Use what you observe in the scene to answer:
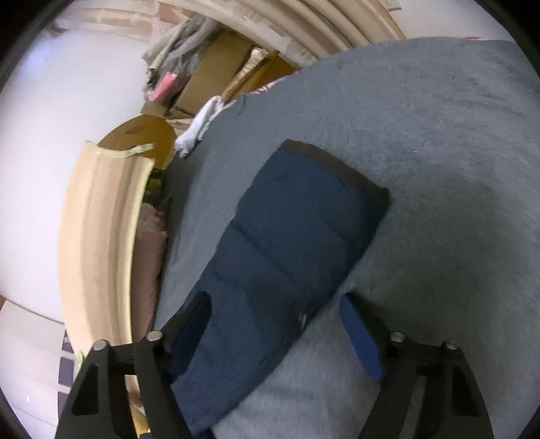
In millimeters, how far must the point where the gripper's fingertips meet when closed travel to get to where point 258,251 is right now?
42

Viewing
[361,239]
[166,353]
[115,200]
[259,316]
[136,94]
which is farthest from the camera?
[136,94]

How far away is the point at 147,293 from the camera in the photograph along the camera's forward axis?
1.950 feet

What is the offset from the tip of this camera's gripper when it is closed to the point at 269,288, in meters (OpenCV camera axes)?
(-0.003, -0.003, 0.013)

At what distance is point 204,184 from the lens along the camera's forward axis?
15.02 inches

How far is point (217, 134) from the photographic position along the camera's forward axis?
1.463 ft

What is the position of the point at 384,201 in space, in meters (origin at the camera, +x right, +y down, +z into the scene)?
(0.065, -0.022, 0.107)

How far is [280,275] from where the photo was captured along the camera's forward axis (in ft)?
0.45

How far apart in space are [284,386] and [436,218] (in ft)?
0.47

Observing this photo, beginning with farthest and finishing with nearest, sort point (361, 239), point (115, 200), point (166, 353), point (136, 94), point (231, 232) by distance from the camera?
1. point (136, 94)
2. point (115, 200)
3. point (231, 232)
4. point (361, 239)
5. point (166, 353)

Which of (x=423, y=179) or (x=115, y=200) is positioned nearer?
(x=423, y=179)

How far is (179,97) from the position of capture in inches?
31.22

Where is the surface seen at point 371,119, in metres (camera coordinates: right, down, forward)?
(0.077, -0.093, 0.129)

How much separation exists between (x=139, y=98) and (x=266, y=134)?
1.60 meters

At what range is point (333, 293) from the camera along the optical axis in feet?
0.39

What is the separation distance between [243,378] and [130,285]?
0.57 meters

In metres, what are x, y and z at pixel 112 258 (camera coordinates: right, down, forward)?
(-0.424, 0.050, 0.443)

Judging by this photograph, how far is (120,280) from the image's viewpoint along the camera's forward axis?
47.0 cm

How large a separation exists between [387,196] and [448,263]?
0.05m

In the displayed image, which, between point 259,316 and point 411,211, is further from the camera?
point 259,316

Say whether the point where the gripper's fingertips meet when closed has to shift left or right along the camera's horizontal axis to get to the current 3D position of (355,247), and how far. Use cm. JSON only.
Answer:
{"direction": "right", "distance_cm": 4.7}

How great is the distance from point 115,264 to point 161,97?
923 mm

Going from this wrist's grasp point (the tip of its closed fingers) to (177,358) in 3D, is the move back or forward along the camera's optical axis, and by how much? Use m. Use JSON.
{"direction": "back", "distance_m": 0.061}

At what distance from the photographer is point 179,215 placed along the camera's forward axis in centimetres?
47.5

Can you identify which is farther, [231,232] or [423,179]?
[231,232]

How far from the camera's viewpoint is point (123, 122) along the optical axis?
42.18 inches
